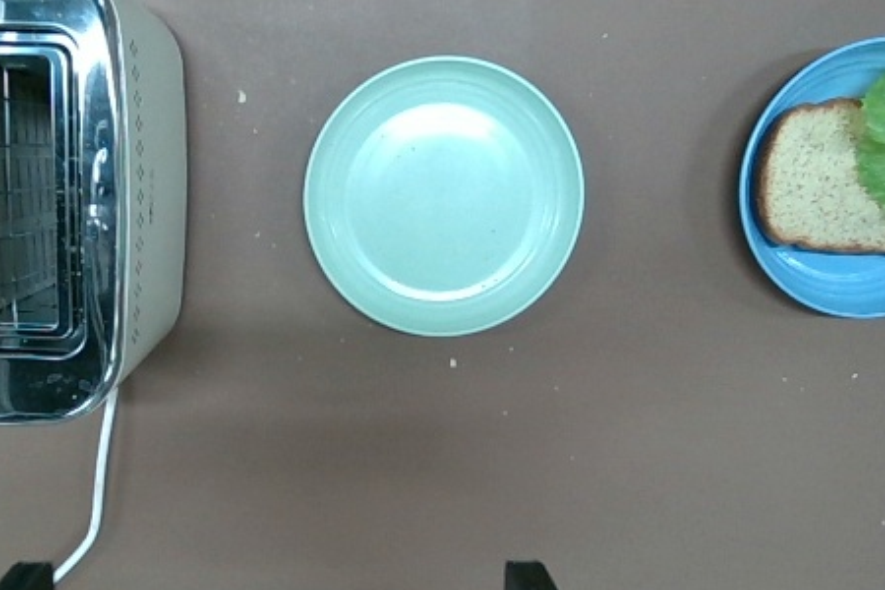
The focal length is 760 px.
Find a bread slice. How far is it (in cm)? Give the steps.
Pixel: (817, 207)
Endpoints: (850, 253), (859, 102)
Apparent span = sqrt((859 - 850)**2 + (253 - 102)**2) = 151 px
Real span ~ 10.7 cm
Depth = focal length * real span / apparent span = 760 * 10.7 / 151 = 53.9 cm
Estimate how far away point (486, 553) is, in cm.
61.8
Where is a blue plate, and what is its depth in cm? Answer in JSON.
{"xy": [846, 286], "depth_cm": 56.3}
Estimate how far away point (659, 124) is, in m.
0.556
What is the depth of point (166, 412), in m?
0.597
